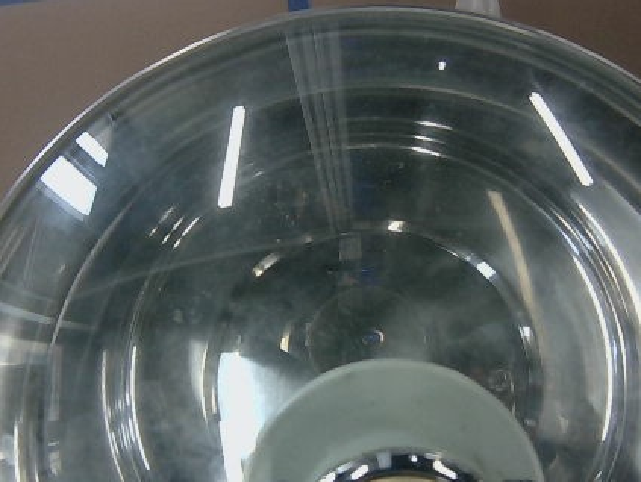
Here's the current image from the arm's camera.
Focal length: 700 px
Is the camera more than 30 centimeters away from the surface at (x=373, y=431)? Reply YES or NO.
NO

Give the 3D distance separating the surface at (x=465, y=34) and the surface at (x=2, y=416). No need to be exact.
about 17 centimeters

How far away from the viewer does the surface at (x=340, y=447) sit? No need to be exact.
about 15 centimeters

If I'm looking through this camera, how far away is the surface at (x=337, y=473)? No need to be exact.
about 14 centimeters

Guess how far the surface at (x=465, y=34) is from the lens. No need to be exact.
about 19 centimeters

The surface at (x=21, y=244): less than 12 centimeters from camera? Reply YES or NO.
NO

